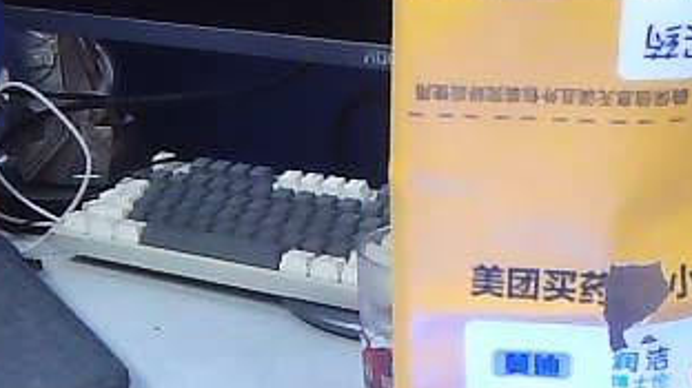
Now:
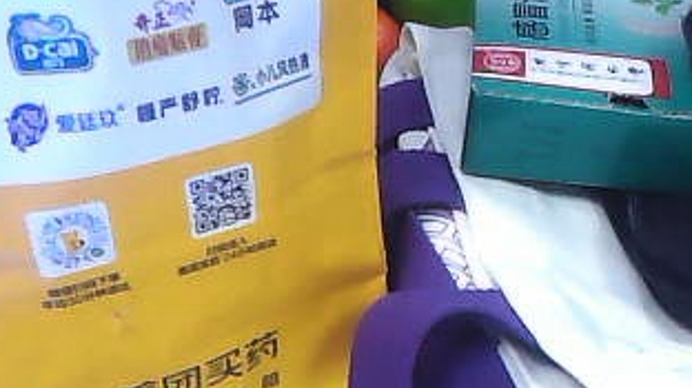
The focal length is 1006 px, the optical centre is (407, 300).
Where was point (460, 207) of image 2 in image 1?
out of view
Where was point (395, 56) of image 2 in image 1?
out of view
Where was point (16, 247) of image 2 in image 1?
out of view
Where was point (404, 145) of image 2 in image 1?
out of view
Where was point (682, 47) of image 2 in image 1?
out of view
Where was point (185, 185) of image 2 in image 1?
out of view
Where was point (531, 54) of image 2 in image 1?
out of view
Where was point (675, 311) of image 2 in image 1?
out of view
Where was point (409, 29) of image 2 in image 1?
out of view
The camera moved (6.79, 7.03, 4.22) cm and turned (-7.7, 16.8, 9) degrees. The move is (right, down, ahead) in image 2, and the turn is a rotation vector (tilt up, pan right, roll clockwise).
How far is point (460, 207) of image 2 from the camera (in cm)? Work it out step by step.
Same point in image 1: out of view, so can't triangulate
Depth by eye ≈ 36.3 cm
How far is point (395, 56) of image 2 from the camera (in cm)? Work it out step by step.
Same point in image 1: out of view, so can't triangulate
Depth by eye ≈ 47.6 cm
